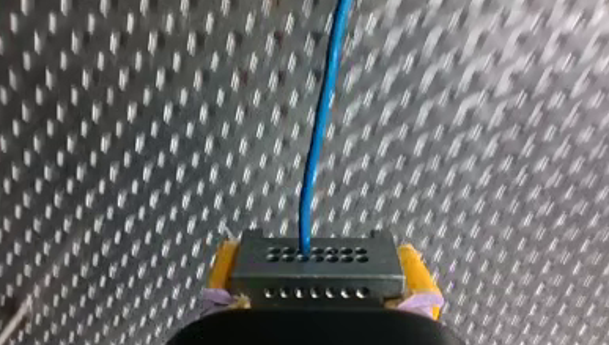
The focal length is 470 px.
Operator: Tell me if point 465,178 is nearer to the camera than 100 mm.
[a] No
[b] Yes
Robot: [a]
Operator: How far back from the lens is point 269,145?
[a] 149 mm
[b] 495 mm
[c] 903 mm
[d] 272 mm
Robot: [d]
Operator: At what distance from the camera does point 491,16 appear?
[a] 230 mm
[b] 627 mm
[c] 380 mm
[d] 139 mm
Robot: [a]
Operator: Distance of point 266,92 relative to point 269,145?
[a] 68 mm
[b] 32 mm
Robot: [b]
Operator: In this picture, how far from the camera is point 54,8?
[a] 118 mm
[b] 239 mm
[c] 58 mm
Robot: [b]
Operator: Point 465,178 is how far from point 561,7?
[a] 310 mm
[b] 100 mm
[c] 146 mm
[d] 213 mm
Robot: [b]
